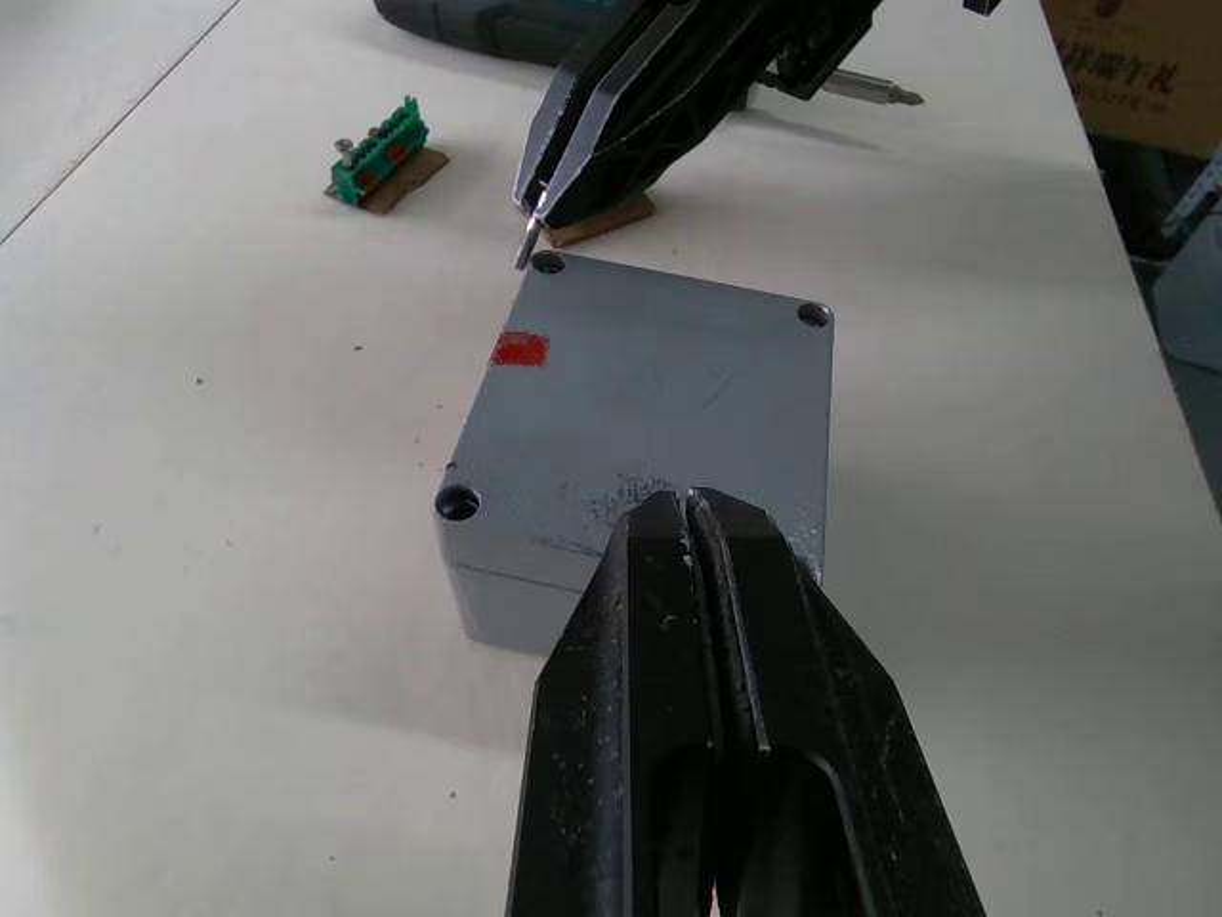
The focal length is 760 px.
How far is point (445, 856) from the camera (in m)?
0.155
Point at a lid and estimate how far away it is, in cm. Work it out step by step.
Pixel: (650, 392)
Endpoints: (473, 403), (826, 470)
Apparent span = √((826 − 473)² + (470 − 403)²) = 359 px
Actual span ≈ 7.2 cm
Distance = focal length × actual span ÷ apparent span = 760 × 7.2 ÷ 359 = 15.2 cm
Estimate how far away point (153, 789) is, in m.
0.158
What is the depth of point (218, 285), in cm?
24.3
